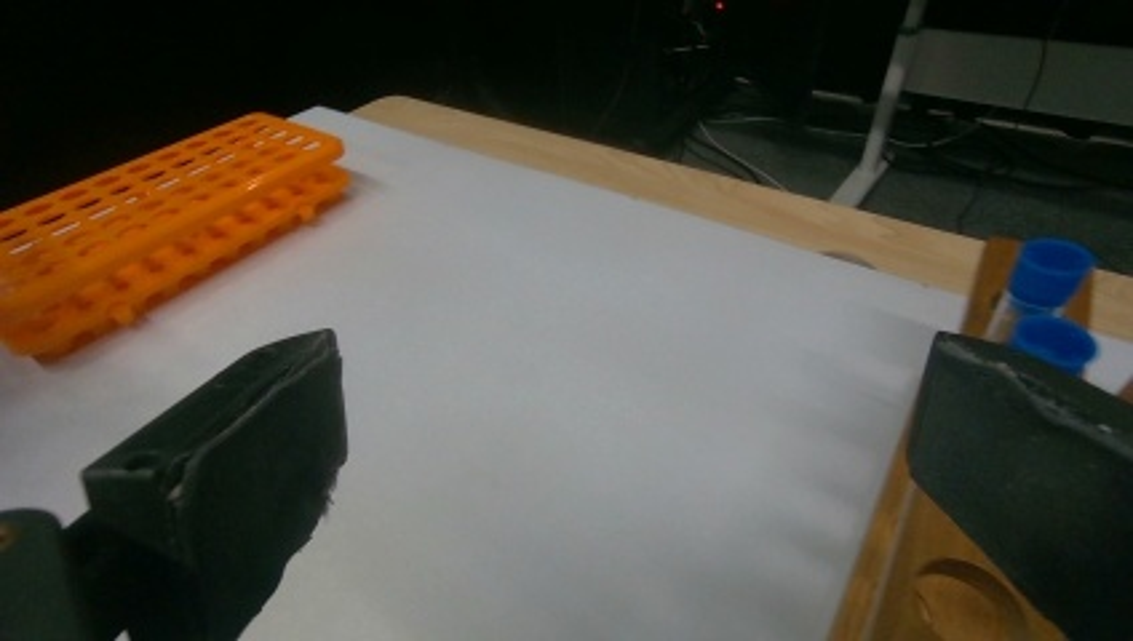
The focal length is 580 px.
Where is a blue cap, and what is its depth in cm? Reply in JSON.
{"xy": [1056, 260], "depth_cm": 16.0}
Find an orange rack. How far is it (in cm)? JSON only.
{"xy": [124, 236], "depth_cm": 36.2}
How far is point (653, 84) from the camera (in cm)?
159.3
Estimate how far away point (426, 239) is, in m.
0.417
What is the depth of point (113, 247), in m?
0.350
